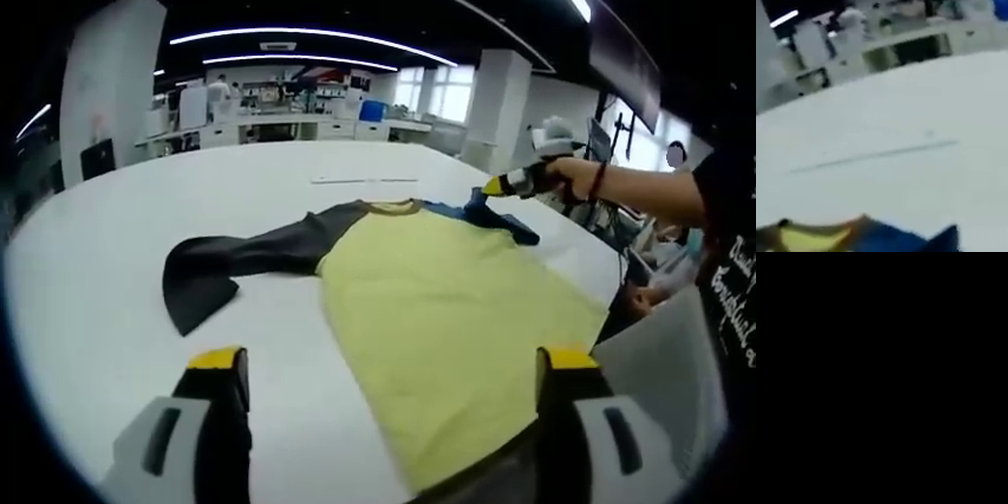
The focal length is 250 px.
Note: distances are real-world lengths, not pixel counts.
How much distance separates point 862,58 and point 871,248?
7.204 ft

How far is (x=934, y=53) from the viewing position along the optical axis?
311.5cm

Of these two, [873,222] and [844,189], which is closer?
[873,222]

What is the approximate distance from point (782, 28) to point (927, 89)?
217.44 inches

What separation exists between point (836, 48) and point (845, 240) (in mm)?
2347

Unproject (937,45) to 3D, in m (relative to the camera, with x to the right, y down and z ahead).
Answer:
(0.720, -1.079, 3.088)

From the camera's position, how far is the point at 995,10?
2.047 metres

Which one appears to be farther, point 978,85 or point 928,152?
point 978,85

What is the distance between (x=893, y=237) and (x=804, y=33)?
2414 mm

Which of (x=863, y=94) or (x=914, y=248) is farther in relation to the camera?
(x=863, y=94)

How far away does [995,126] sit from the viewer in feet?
1.209

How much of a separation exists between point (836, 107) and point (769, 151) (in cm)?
23.8

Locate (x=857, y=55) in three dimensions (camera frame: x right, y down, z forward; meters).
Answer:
(-0.218, -0.666, 2.267)

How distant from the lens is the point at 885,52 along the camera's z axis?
9.489 ft

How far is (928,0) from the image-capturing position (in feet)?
17.637

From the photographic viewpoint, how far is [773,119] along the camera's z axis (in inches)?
37.26

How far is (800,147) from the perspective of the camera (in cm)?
55.0

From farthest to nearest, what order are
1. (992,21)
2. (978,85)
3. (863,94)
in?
(992,21) → (863,94) → (978,85)

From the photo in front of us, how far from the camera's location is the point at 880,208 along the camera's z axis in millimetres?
281

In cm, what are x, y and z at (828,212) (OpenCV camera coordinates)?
(-7.0, 11.1, 30.3)

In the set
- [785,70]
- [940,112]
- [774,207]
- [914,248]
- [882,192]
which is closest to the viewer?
[914,248]

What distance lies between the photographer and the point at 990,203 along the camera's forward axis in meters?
0.233

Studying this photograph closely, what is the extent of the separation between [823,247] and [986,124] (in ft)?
1.010
